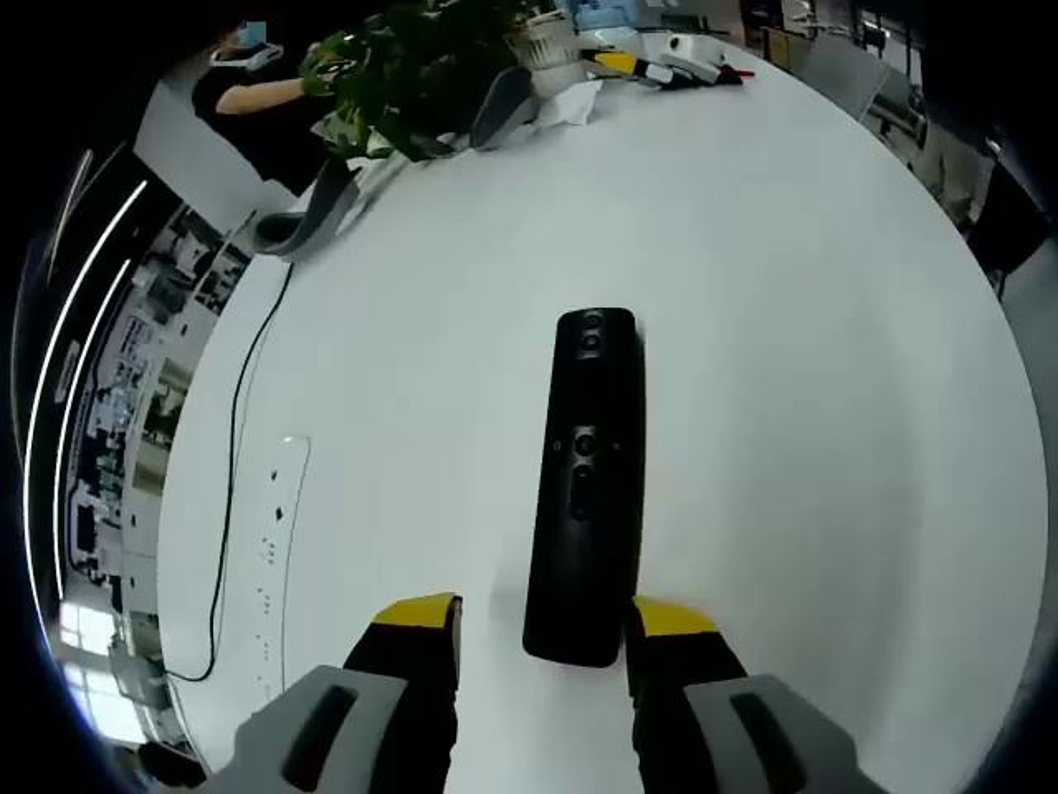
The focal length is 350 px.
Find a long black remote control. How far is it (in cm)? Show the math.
Position in the image: (589, 503)
Edge pixels: (541, 480), (641, 491)
Apparent size = √((641 - 541)² + (491 - 480)²) = 101 px
Physical size ≈ 3.9 cm
Distance = focal length · physical size / apparent size = 350 · 3.9 / 101 = 13.5 cm
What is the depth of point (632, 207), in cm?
19.2
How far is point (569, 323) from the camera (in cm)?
15.5
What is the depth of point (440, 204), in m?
0.263
